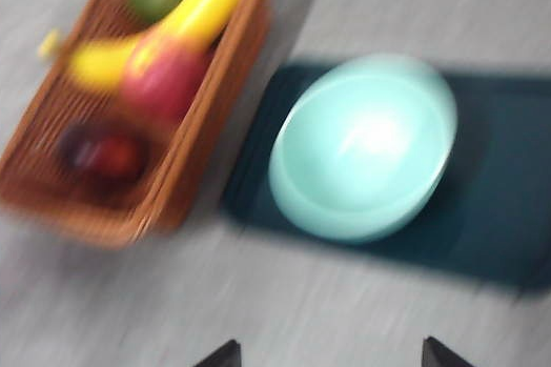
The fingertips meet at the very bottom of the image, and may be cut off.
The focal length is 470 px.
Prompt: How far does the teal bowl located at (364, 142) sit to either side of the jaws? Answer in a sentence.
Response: Measured sideways from the fingers, the position of the teal bowl is 2.7 centimetres right.

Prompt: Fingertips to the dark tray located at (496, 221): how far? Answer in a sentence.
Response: The separation between the fingertips and the dark tray measures 23.4 centimetres.

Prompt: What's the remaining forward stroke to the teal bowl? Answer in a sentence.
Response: Along the tool axis, the teal bowl sits beyond the tool tip by 27.2 centimetres.

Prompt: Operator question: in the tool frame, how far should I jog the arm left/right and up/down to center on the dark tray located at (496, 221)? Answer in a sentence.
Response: In the tool frame, pointing the fingers straight at the dark tray located at (496, 221) calls for a shift of 11.4 centimetres right and 3.3 centimetres down.

